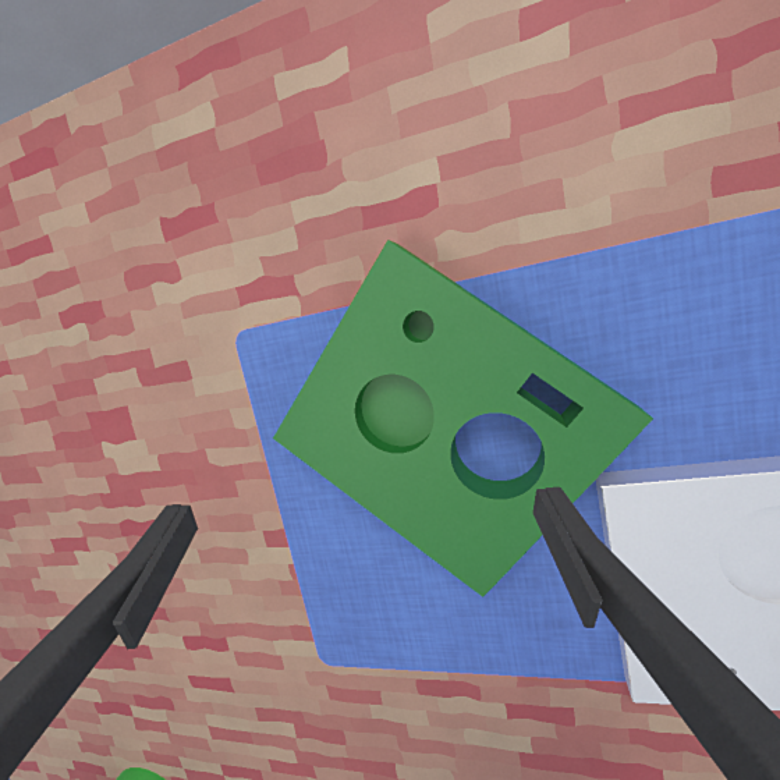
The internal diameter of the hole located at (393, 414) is 4 centimeters.
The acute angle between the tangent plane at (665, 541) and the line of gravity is 90°.
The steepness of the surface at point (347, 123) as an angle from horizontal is 0°.
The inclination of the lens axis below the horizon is 70°.
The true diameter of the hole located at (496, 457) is 5 centimeters.
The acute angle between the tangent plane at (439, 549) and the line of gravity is 90°.
